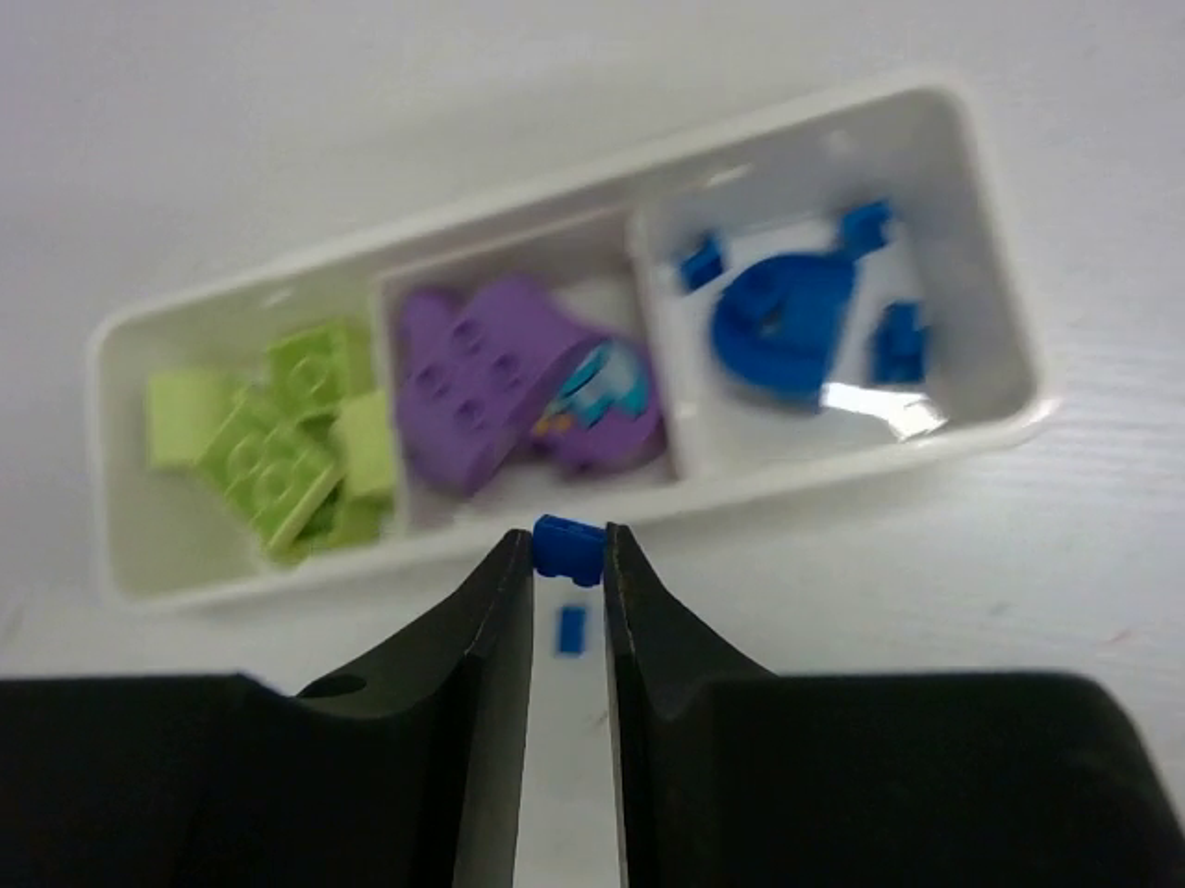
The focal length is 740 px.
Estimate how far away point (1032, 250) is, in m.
0.226
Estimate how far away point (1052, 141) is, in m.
0.229
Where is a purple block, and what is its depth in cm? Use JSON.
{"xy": [484, 374], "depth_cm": 20.4}
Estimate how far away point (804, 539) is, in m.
0.233
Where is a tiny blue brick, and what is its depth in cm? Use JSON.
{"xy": [569, 633], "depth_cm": 23.9}
